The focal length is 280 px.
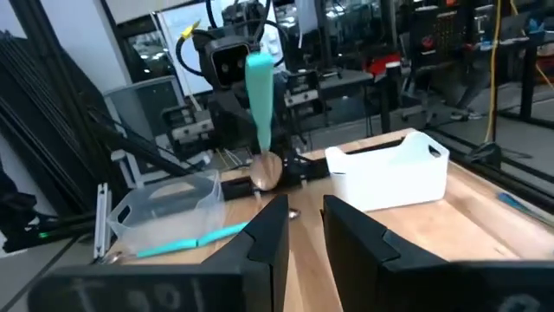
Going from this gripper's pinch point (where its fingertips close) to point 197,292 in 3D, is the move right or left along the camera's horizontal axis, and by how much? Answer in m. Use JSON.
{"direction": "left", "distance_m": 0.021}

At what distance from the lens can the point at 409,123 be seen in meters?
3.249

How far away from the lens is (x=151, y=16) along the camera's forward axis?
3055mm

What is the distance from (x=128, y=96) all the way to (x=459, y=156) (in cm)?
190.2

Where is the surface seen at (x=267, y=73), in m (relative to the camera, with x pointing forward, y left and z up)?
(0.198, 0.011, 0.058)

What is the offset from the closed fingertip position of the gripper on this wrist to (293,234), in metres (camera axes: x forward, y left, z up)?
(0.362, -0.009, -0.114)

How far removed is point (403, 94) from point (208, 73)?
3.514m

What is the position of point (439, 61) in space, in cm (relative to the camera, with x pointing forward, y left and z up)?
(203.4, -114.6, 68.9)

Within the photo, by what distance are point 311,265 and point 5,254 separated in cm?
72.8

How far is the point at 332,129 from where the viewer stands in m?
3.595

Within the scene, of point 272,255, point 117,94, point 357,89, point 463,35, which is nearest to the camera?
point 272,255

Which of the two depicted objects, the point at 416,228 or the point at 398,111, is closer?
the point at 416,228

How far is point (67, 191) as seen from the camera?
2423 mm

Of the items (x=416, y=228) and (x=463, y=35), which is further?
(x=463, y=35)

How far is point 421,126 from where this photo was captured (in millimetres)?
3113

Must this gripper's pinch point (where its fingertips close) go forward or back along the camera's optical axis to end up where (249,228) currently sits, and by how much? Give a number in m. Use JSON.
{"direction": "back", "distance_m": 0.034}

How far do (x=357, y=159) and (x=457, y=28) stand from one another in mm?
2010

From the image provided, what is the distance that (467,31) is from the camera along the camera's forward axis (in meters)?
2.012

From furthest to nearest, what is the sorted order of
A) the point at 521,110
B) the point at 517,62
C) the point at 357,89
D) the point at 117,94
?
the point at 517,62 → the point at 521,110 → the point at 117,94 → the point at 357,89

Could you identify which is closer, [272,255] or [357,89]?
[272,255]

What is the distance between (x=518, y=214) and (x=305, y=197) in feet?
1.123

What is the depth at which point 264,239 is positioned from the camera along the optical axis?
6.8cm

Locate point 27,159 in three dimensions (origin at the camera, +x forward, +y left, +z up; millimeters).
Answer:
(2295, 2114, -37)

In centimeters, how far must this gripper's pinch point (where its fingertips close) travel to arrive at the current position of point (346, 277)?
3.5

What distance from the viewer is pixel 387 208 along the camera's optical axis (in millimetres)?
482

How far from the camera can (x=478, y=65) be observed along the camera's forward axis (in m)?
2.310

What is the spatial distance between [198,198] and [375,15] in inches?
133.63
